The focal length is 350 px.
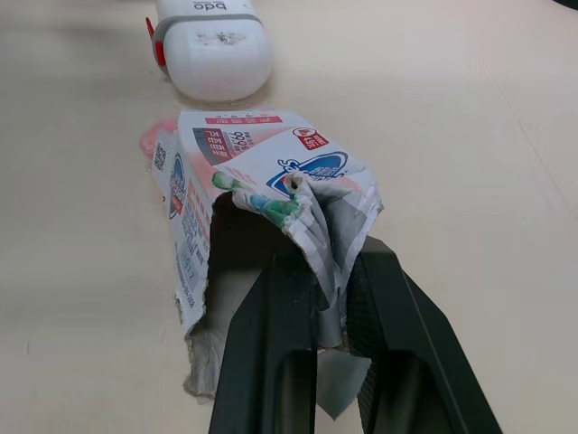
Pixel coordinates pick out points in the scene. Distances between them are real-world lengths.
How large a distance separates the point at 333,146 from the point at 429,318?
0.246 feet

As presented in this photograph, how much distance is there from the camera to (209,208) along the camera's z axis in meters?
0.10

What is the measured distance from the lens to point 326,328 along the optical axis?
74 millimetres

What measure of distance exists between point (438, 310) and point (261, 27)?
208mm

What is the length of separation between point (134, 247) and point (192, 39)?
0.13 metres

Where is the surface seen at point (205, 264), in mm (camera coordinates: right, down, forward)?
(-24, 13, 99)

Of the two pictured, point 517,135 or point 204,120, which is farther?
point 517,135

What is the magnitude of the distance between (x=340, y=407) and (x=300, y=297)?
0.03 metres

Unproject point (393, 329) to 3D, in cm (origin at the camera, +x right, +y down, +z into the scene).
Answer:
(1.8, 1.9, 6.0)

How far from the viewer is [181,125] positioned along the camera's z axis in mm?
147

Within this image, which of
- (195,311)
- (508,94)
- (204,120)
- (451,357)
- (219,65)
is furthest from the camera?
(508,94)

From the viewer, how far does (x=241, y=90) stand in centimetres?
22.2

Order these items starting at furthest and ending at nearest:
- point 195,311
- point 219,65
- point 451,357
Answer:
point 219,65, point 195,311, point 451,357

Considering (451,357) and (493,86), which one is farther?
(493,86)

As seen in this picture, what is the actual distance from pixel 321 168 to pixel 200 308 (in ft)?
0.17

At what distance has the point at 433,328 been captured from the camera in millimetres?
63

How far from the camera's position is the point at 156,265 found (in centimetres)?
15.9

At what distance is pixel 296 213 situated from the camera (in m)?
0.07

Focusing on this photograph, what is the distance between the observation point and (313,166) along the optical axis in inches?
3.98

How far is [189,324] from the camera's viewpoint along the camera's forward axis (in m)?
0.10

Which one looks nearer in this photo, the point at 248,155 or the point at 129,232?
the point at 248,155

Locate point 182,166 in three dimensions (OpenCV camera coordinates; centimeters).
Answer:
(-4.0, -2.0, 13.2)
